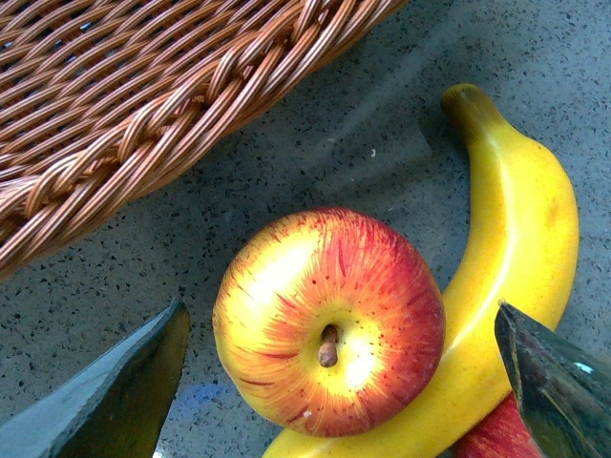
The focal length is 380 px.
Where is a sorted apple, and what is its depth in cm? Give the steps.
Pixel: (329, 319)
Edge pixels: (267, 225), (390, 416)
Apparent size = √((390 - 267)² + (416 - 225)²) = 227 px
Real size ≈ 6.7 cm
Depth = focal length · real size / apparent size = 380 · 6.7 / 227 = 11.2 cm
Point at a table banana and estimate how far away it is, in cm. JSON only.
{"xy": [522, 242], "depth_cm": 14.5}
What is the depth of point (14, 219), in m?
0.085
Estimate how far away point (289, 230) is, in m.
0.111
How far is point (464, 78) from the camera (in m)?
0.184
